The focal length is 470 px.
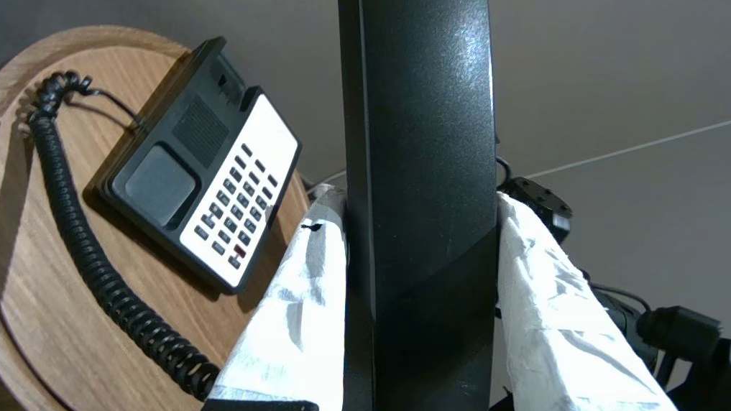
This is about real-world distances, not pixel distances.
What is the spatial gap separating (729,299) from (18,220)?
1082mm

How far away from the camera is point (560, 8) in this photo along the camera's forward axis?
63.2cm

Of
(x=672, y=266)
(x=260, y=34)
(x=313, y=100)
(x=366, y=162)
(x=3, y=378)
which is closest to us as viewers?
(x=366, y=162)

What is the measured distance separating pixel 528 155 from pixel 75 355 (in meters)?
0.924

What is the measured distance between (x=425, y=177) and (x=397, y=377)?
56 millimetres

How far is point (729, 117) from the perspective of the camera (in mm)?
955

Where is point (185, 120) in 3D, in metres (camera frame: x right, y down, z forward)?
(-0.159, -0.075, 0.423)

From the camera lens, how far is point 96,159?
0.394 m

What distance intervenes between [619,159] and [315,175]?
67.9 centimetres

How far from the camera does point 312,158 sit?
92.0cm

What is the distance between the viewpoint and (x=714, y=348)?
26.6 cm

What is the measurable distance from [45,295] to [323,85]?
480 mm

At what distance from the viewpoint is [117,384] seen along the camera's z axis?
355mm

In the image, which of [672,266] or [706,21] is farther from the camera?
[672,266]

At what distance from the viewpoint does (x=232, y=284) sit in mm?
432

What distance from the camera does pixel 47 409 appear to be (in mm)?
304

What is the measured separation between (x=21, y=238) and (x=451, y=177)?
0.323 metres

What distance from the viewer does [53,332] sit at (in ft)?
1.062

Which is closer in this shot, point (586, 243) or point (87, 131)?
point (87, 131)

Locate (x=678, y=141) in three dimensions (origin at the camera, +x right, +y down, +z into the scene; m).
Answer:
(0.678, -0.139, 0.999)

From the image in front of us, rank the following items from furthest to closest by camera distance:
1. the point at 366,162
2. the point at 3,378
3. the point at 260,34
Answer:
the point at 260,34 > the point at 3,378 > the point at 366,162

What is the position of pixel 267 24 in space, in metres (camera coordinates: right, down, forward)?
(-0.118, -0.219, 0.580)

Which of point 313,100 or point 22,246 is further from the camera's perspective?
point 313,100
